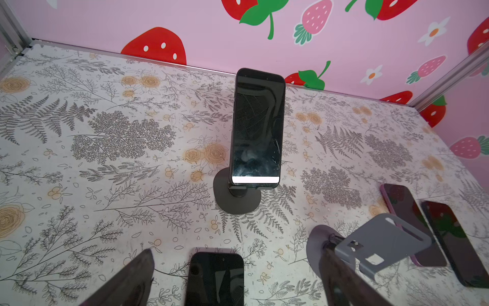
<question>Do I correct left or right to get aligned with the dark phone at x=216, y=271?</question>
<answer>left</answer>
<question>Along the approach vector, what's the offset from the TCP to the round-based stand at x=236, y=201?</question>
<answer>about 15.4 centimeters</answer>
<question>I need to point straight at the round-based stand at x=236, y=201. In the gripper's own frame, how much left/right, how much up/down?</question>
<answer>0.3 centimeters to the left, 9.3 centimeters down</answer>
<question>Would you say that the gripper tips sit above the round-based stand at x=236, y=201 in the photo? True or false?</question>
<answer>false</answer>
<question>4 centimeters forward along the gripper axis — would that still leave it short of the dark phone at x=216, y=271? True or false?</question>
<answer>true</answer>
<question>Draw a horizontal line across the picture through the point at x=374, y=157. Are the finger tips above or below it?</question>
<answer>below</answer>
